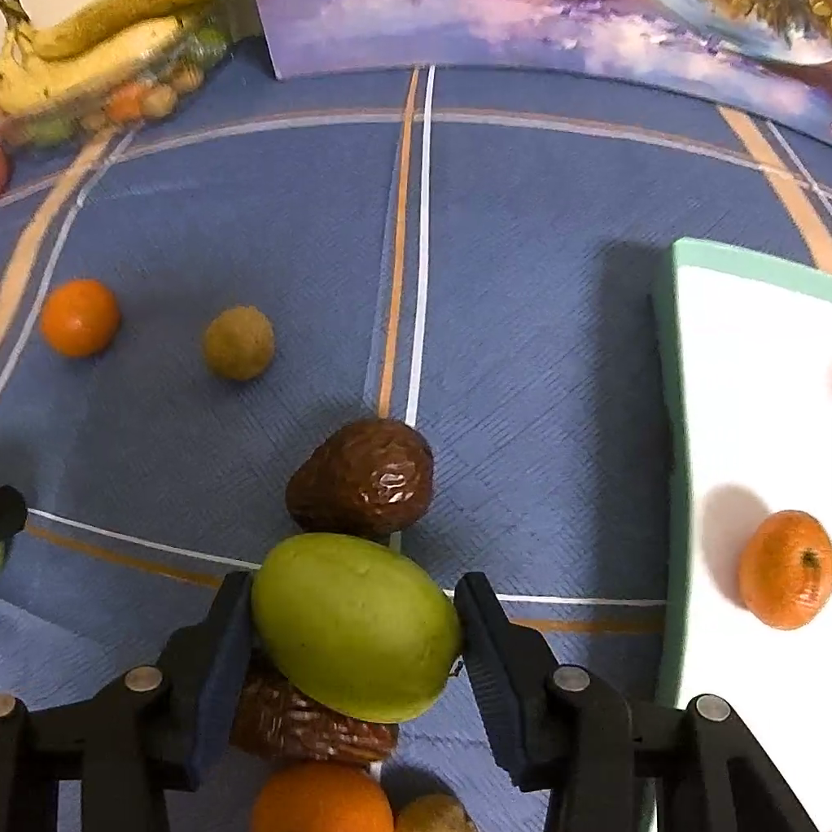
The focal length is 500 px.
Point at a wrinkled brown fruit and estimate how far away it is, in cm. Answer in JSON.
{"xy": [369, 482], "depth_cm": 13.3}
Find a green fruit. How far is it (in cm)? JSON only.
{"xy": [351, 618], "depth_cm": 9.5}
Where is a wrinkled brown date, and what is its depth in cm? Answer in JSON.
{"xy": [278, 724], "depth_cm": 11.6}
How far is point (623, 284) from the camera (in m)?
0.162
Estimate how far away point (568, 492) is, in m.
0.146
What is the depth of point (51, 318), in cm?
18.1
